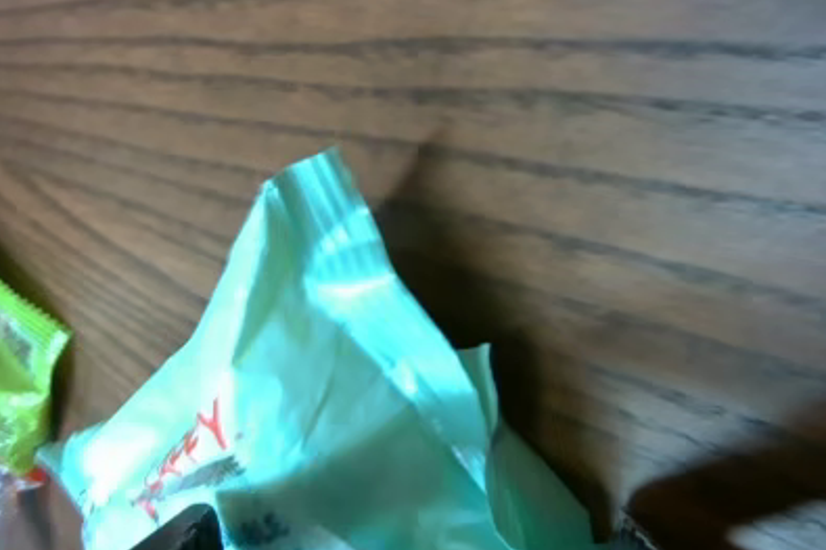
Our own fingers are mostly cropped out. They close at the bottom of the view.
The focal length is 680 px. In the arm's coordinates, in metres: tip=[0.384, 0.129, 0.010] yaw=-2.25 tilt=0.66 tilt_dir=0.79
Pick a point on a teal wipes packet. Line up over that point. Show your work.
Teal wipes packet: at (314, 423)
Where the gripper would land: (410, 542)
Gap right in the picture: about -0.012 m
Gap up in the picture: about 0.017 m
Picture right, in the arm's axes = (cos(yaw), sin(yaw)) = (cos(-2.25), sin(-2.25)) = (-0.628, -0.778)
Picture up, in the arm's axes = (-sin(yaw), cos(yaw)) = (0.778, -0.628)
Move = gap right * picture right + gap up * picture up = -0.012 * (-0.628, -0.778) + 0.017 * (0.778, -0.628) = (0.021, -0.001) m
Target = tip + move = (0.384, 0.129) + (0.021, -0.001) = (0.405, 0.128) m
Length of the move = sqrt(0.021^2 + (-0.001)^2) = 0.021 m
Lined up before moving (within 0.02 m)? 0.021 >= 0.02, so no
